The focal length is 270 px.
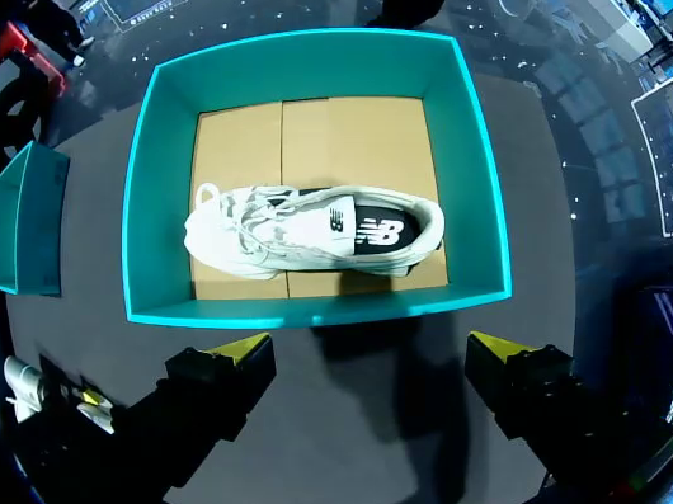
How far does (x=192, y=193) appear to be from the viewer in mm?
349

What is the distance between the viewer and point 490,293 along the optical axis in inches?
7.99

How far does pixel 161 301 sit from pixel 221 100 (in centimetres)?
28.6

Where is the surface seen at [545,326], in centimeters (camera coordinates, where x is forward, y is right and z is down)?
(33.9, 34.5, 13.2)

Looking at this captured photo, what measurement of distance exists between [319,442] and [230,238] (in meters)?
0.32

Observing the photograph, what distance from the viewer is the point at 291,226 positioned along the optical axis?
0.815 ft

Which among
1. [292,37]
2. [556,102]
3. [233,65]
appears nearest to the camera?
[292,37]

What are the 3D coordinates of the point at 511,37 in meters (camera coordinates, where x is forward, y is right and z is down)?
(1.000, 1.034, -1.347)

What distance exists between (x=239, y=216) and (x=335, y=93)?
0.23 metres

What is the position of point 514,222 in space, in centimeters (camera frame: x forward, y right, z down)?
(35.1, 27.5, -4.4)

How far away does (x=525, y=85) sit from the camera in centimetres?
36.5

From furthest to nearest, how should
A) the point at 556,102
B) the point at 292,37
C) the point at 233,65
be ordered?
the point at 556,102, the point at 233,65, the point at 292,37

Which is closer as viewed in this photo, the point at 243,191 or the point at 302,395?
the point at 243,191

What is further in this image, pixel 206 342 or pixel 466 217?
pixel 206 342

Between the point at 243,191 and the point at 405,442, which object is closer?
the point at 243,191

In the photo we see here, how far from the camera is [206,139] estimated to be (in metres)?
0.35

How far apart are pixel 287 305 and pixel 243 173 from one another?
196 mm

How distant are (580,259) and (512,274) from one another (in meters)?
1.21

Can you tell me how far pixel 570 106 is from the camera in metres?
0.98

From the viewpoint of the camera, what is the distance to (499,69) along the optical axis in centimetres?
97.3

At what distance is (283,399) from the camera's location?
0.34 metres

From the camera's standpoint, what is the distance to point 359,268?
0.855 ft

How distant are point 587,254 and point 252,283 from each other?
1600 mm
